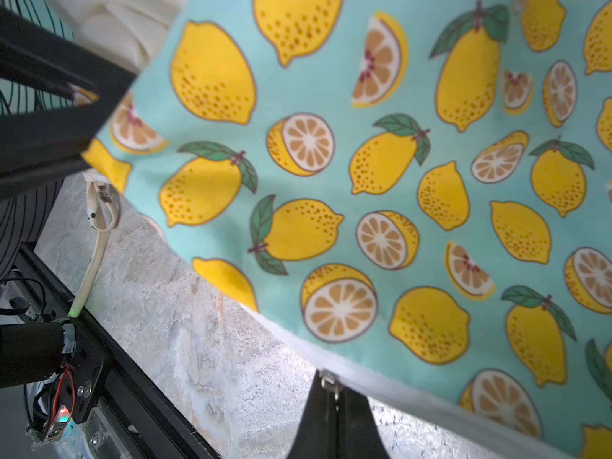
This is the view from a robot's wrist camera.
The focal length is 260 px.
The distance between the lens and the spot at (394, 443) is 15.6 cm.
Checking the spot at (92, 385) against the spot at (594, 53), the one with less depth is the spot at (594, 53).
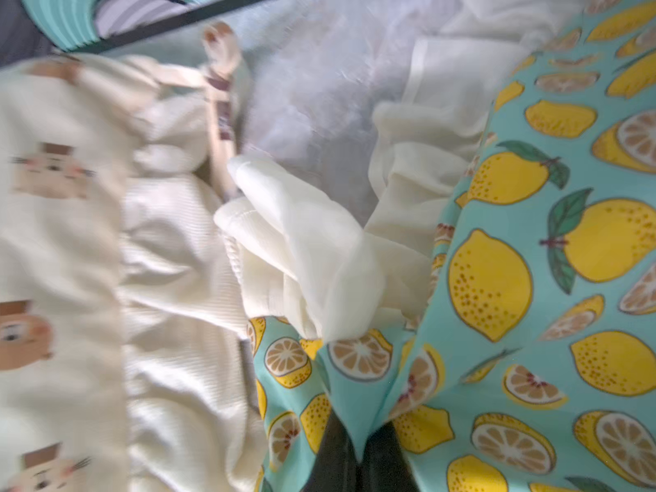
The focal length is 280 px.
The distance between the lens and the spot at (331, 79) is 21.4 cm.
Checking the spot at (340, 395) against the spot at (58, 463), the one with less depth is the spot at (340, 395).
